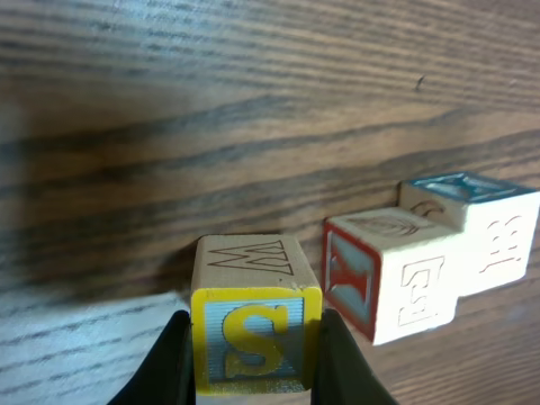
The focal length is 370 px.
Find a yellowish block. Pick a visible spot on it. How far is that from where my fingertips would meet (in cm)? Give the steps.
Where the fingertips would meet: pixel (245, 332), depth: about 9.5 cm
Yellowish block: pixel (255, 304), depth: about 8.4 cm
Forward = object depth - fingertip depth = 8.4 - 9.5 = -1.1 cm
Right of the fingertips: about 0.3 cm
Down from the fingertips: about -1.1 cm
Straight-line distance = sqrt(forward^2 + right^2 + down^2) = sqrt((-1.1)^2 + 0.3^2 + (-1.1)^2) = 1.6 cm
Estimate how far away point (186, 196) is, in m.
0.10
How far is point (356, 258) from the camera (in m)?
0.11
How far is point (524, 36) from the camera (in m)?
0.13
